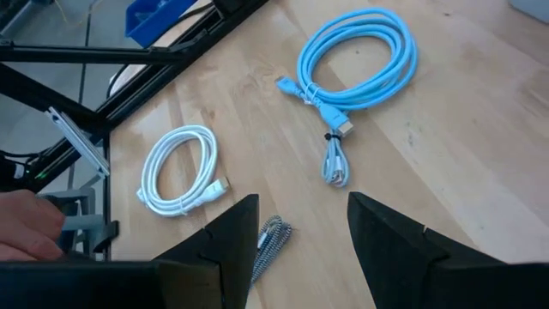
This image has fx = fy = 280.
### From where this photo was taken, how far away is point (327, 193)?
approx. 295 millimeters

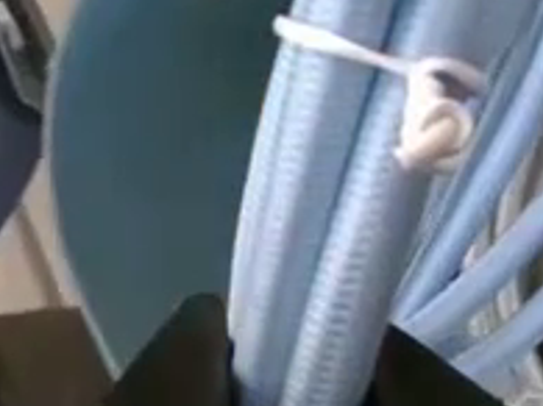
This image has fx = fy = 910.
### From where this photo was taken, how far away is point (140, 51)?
approx. 202 millimeters

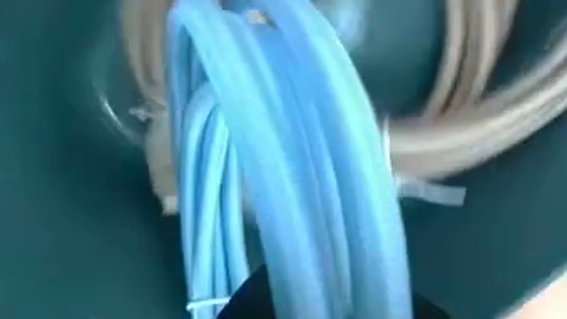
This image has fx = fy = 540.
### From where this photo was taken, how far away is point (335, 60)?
approx. 81 millimeters

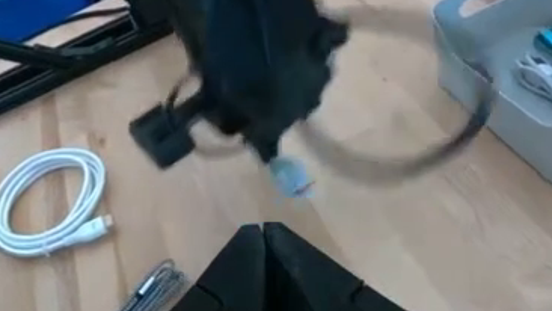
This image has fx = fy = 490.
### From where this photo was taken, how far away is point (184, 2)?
approx. 251 millimeters

